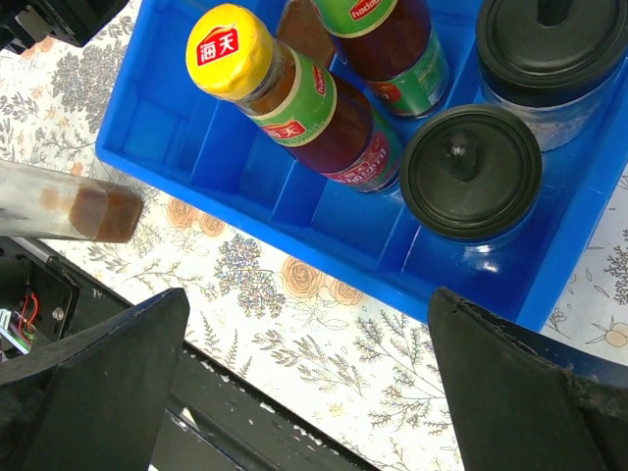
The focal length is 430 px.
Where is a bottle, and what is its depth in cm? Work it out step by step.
Position in the image: (308, 108)
Edges: (270, 137), (321, 66)
Size in pixels = sqrt((321 - 270)^2 + (137 - 66)^2) = 87 px
Physical size: about 3.9 cm
Distance from the camera = focal length * physical size / size in pixels = 430 * 3.9 / 87 = 19.3 cm
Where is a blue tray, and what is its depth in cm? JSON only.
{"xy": [354, 233], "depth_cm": 32.7}
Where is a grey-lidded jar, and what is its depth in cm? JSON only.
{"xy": [553, 43], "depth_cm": 17.5}
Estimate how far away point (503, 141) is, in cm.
18.2
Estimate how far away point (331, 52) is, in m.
0.282
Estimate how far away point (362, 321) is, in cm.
32.7
